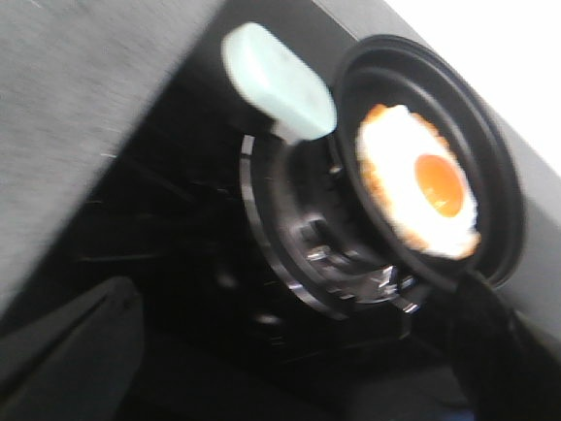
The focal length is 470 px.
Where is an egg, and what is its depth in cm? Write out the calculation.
Pixel: (412, 177)
Edges: (372, 108), (462, 258)
Span in pixels = √((462 - 372)² + (258 - 108)²) = 175 px
Physical span ≈ 10.6 cm
Depth = focal length · physical span / span in pixels = 470 · 10.6 / 175 = 28.5 cm
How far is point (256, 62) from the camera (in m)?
0.17
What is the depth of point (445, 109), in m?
0.34
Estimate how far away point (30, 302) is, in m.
0.20
